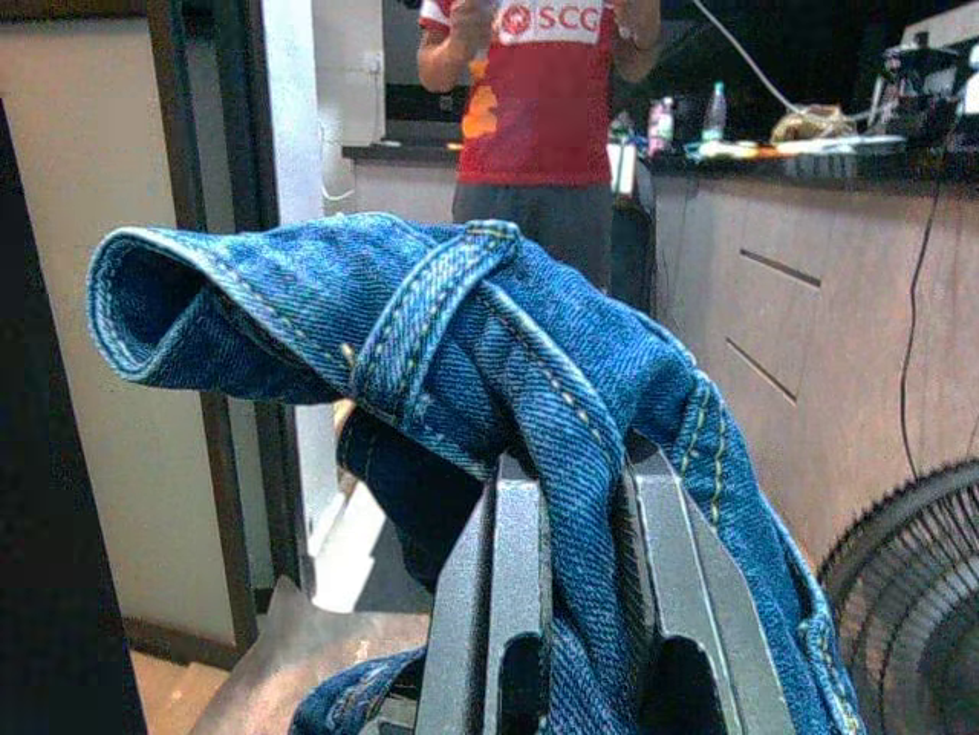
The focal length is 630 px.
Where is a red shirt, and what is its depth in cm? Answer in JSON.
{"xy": [536, 123], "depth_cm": 118.9}
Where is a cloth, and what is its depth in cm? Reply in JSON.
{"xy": [478, 348], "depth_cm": 10.0}
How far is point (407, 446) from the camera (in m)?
0.115
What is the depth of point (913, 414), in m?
0.886
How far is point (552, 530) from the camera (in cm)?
8.5
